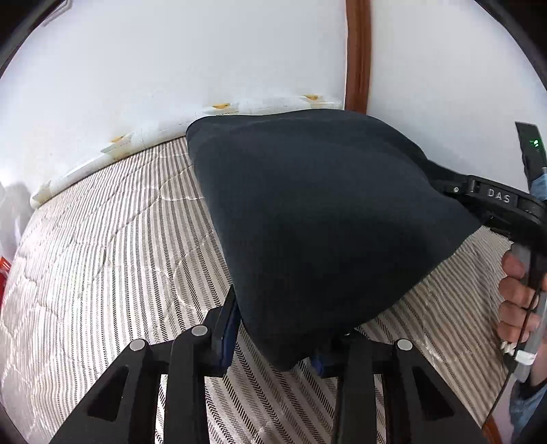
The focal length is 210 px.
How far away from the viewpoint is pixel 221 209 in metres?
0.118

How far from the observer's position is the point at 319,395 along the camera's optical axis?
0.095 m

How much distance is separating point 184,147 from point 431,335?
17.43 inches

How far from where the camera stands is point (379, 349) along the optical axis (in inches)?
2.65

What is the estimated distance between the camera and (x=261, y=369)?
109 mm

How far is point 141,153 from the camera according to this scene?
36.7 centimetres

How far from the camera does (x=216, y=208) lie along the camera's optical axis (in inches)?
4.72

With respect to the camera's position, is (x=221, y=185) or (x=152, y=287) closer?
(x=221, y=185)

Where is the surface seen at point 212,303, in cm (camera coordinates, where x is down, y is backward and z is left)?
(4.8, -14.2, 4.1)

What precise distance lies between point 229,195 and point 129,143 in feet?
1.268

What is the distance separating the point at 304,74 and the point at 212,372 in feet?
2.118

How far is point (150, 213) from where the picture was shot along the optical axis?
0.729ft

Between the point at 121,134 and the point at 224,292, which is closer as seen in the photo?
the point at 224,292

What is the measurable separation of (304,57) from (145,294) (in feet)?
2.071

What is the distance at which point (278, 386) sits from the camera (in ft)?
0.333

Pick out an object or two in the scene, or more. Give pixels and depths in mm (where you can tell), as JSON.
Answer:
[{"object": "striped mattress", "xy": [103, 256], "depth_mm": 177}, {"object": "white wall", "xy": [171, 68], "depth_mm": 320}, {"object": "dark garment", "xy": [325, 212]}]

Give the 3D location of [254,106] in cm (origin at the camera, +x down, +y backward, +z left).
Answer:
(-30.0, -42.7, 3.4)

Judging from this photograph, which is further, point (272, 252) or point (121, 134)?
point (121, 134)
